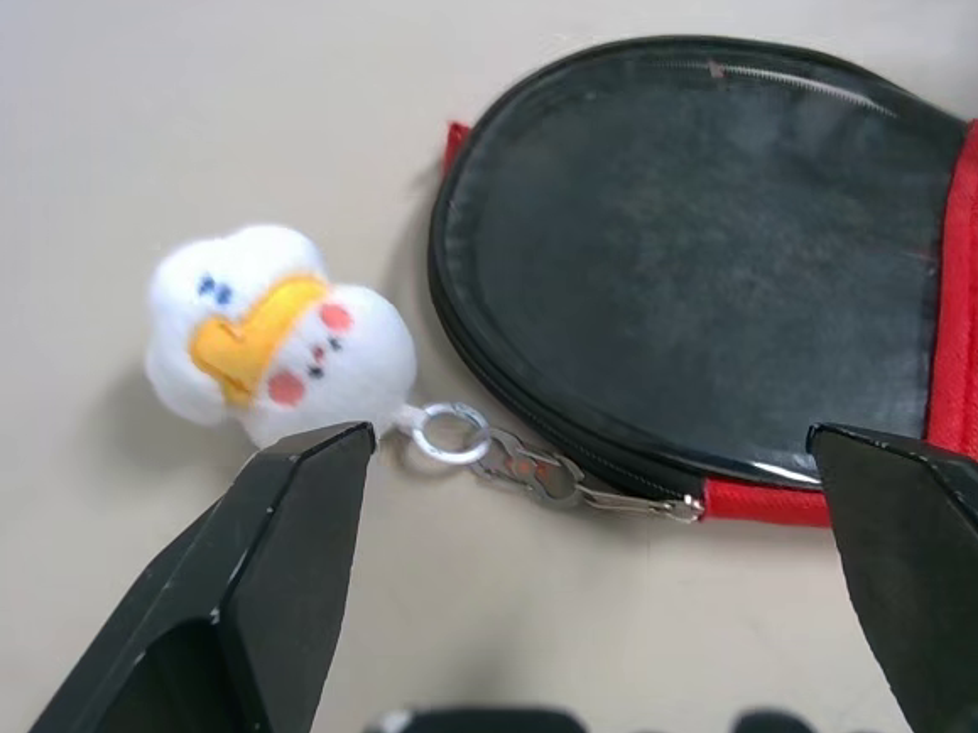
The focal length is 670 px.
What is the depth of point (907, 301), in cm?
20.0
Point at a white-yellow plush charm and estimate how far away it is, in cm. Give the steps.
Pixel: (281, 350)
Edge pixels: (148, 349), (400, 320)
Apparent span = √((400 - 148)² + (349 - 320)²) = 254 px
Physical span ≈ 6.1 cm
Distance from the camera = focal length · physical span / apparent span = 670 · 6.1 / 254 = 16.1 cm
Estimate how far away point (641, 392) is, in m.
0.180
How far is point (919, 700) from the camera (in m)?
0.075
